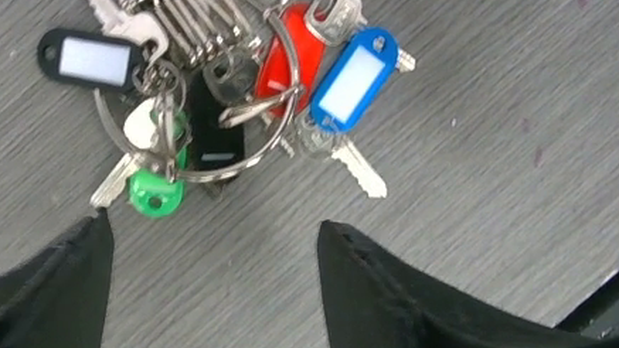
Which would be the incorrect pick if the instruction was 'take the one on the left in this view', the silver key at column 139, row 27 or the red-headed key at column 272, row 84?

the red-headed key

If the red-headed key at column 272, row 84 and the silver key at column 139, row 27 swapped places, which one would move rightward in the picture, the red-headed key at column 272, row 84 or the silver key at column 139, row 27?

the silver key

